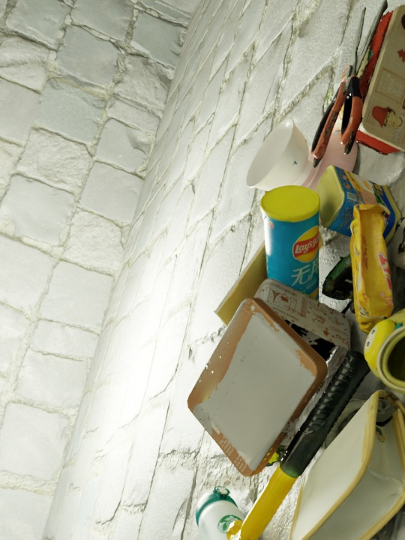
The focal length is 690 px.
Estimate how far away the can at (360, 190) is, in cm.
86.4
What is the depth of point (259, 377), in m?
0.740
